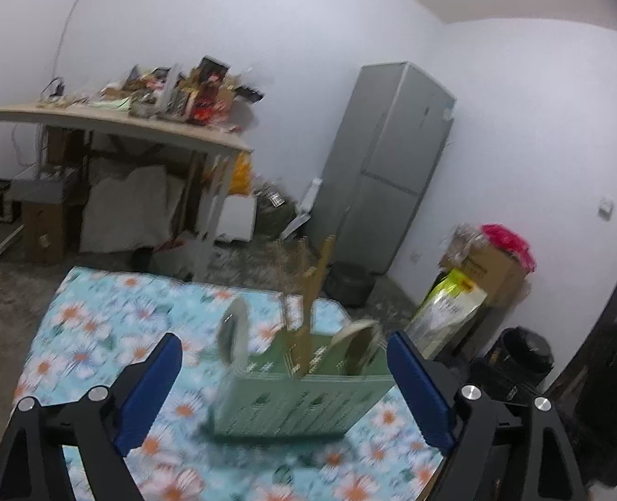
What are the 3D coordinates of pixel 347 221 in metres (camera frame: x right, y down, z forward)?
(0.279, -0.206, 1.996)

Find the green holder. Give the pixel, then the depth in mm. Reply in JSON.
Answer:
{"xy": [302, 405], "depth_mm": 251}

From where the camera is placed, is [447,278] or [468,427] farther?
[447,278]

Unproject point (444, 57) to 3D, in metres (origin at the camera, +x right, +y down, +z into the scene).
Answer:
(1.356, -1.871, 2.062)

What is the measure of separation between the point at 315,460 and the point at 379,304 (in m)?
1.693

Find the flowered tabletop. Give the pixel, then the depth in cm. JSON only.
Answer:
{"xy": [108, 336], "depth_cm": 29.7}

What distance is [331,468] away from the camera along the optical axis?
269mm

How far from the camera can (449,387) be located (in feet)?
0.250

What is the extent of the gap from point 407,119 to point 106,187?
1.883 meters

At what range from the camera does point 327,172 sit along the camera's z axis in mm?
2281

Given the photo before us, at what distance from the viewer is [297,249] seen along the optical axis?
2.210 meters

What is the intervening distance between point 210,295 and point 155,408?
40.7 centimetres

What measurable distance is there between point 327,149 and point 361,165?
52.7cm

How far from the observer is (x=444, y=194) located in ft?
6.680

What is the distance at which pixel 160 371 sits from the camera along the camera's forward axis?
0.279 ft

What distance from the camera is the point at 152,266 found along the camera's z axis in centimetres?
118.9

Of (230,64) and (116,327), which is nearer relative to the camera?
(116,327)

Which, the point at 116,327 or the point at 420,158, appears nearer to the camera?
the point at 116,327

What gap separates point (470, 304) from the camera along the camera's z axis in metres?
1.282
